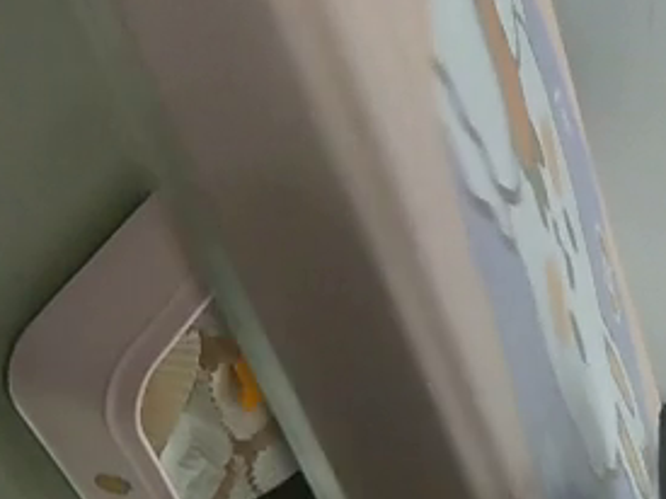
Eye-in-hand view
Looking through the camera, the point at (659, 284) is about 32.5 inches away.
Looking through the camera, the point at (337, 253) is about 3.0 inches away.
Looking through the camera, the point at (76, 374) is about 13.7 inches away.
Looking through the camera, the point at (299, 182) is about 2.9 inches away.
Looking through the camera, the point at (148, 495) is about 14.7 inches away.
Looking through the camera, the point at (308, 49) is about 2.8 inches away.
